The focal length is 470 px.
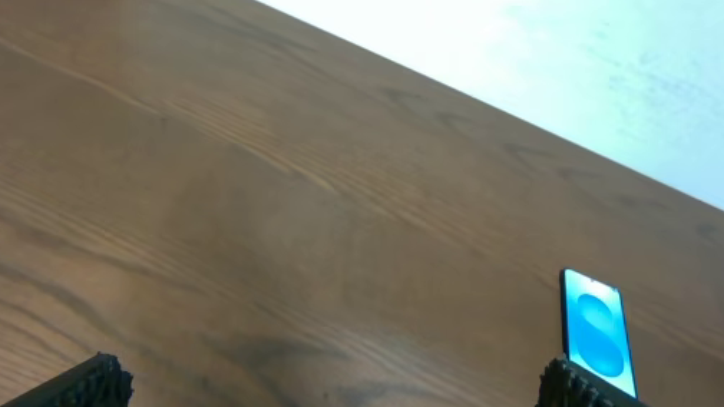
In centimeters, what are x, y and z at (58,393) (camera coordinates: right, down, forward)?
(-4.8, 3.0, 7.0)

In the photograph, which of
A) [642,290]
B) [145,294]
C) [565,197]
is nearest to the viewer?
[145,294]

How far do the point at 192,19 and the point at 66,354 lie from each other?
0.51 m

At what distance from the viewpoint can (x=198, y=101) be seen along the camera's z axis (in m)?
0.55

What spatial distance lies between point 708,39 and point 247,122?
0.64 meters

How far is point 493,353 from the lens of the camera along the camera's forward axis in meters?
0.45

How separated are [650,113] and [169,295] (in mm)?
740

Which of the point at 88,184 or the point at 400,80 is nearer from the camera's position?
the point at 88,184

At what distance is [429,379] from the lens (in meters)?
0.41

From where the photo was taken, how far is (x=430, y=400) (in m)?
0.40

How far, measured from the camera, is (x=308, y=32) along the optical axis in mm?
754

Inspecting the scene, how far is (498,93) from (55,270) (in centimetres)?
67.2

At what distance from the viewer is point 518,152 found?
714 mm

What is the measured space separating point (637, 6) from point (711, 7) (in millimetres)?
88

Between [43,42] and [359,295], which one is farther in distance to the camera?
[43,42]

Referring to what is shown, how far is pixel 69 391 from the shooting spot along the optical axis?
72 millimetres

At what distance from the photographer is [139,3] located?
653mm

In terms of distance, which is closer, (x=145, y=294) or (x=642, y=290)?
(x=145, y=294)

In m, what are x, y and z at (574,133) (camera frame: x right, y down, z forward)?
(0.350, -0.115, 0.793)

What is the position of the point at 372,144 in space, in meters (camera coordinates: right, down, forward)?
(0.012, -0.077, 0.609)

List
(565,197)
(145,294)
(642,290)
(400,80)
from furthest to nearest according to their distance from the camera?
(400,80) → (565,197) → (642,290) → (145,294)

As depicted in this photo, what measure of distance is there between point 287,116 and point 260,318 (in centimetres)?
28.8

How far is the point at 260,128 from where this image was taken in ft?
1.83
